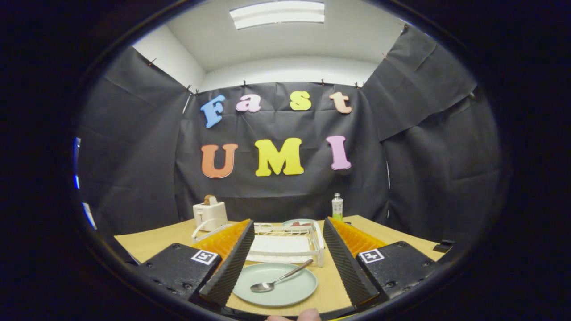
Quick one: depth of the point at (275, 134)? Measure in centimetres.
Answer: Around 108.1 cm.
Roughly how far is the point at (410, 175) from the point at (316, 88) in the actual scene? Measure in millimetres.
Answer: Around 1216 mm.
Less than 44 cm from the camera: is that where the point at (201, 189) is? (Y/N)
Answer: N.
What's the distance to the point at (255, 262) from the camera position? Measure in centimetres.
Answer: Around 31.5 cm.
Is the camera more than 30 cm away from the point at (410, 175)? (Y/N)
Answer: Y.
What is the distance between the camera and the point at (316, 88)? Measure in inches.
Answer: Around 47.9 in.
